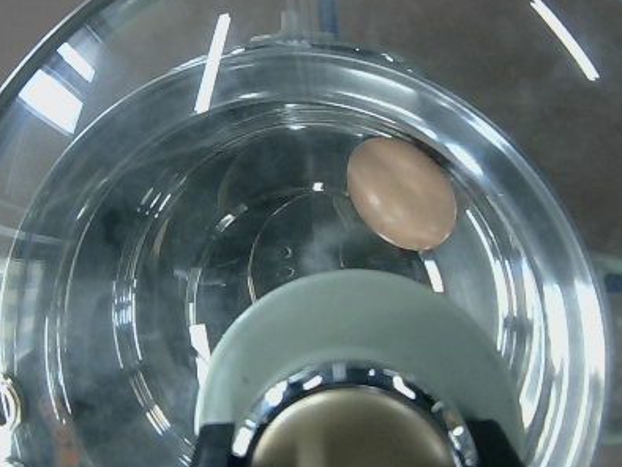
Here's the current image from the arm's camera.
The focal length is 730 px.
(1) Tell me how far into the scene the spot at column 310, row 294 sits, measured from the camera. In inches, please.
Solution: 6.2 inches.
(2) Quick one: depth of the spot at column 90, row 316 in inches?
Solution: 9.4 inches.
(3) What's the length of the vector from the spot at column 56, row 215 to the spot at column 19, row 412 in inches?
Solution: 2.3 inches.
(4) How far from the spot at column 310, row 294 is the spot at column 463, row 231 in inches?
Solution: 5.2 inches.
